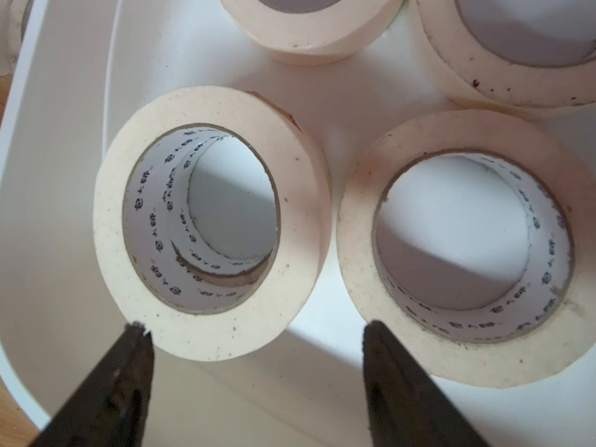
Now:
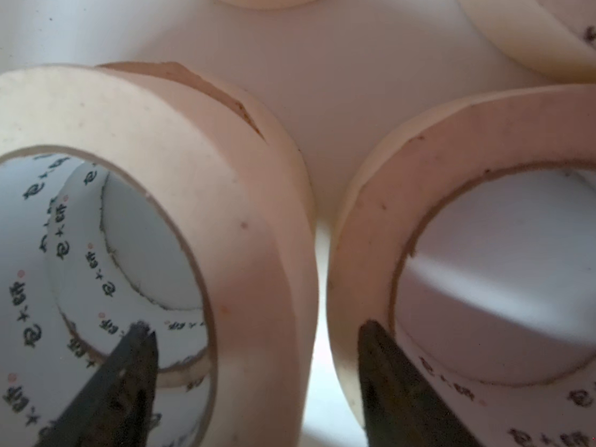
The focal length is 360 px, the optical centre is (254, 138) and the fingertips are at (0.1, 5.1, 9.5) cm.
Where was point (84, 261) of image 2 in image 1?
[179, 218]
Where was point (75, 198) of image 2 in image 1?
[178, 176]
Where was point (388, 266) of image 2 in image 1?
[372, 206]
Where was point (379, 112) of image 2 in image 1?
[372, 129]
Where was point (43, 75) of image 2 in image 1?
[200, 89]
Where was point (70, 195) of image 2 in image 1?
[177, 173]
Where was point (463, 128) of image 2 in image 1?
[412, 130]
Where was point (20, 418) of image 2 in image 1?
[159, 280]
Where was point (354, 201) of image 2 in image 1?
[352, 172]
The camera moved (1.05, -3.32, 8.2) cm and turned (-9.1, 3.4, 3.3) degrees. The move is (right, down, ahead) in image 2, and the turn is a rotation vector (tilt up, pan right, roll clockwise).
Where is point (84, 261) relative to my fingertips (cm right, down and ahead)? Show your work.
Match in image 1: (179, 218)
Lens distortion: small
With the camera's turn undone = (179, 218) rotated by (9.1, -3.4, -3.3) degrees = (161, 165)
Shift in y = 165 − 261 = -96 px
Pixels from centre = 165 − 138 = 27 px
Depth = (focal length × move down − pixels from centre × move ahead) / shift = (360 × (-3.32) − 27 × 8.2) / (-96) = (-1195.2 − 221.4) / (-96) = -1416.6 / (-96) = 14.8 cm
Right of the camera ≈ -7.0 cm
Down from the camera ≈ 4.7 cm
Offset = (right, down, depth) − fingertips = (-7.0, 4.7, 14.8) − (0.1, 5.1, 9.5) = (-7.1, -0.4, 5.3) cm
Between the fingers? no
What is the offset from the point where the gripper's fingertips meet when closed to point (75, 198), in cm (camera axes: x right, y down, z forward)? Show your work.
Match in image 1: (178, 176)
Lens distortion: small
With the camera's turn undone = (178, 176) rotated by (9.1, -3.4, -3.3) degrees = (156, 124)
Shift in x = 156 − 75 = 81 px
Pixels from centre = 156 − 254 = -98 px
Depth = (focal length × move right − pixels from centre × move ahead) / shift = (360 × 1.05 − (-98) × 8.2) / 81 = (378 − (-803.6)) / 81 = 1181.6 / 81 = 14.6 cm
Right of the camera = (x − centre x) × depth / focal length = (75 − 254) × 14.6 / 360 = -7.3 cm
Down from the camera = (y − centre y) × depth / focal length = (198 − 138) × 14.6 / 360 = 2.4 cm
Offset = (right, down, depth) − fingertips = (-7.3, 2.4, 14.6) − (0.1, 5.1, 9.5) = (-7.4, -2.7, 5.1) cm
Between the fingers? no
